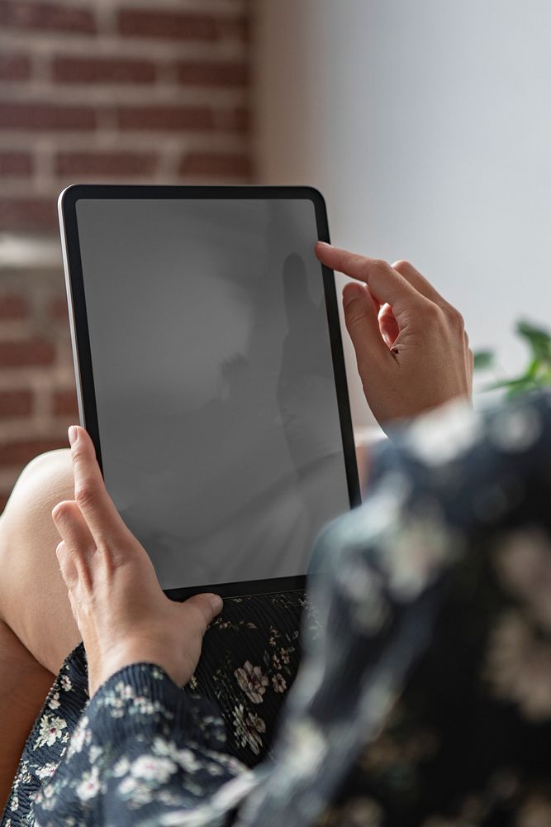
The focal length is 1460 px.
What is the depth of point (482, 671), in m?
0.526
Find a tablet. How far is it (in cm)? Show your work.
Pixel: (211, 377)
Opposite edges: (171, 188), (260, 592)
Size in pixels = sqrt((260 - 171)^2 + (592 - 188)^2) = 414 px
True size: about 24.3 cm
Depth = focal length * true size / size in pixels = 1460 * 24.3 / 414 = 85.7 cm
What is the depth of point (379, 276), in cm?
90.7
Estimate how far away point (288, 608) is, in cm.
85.2
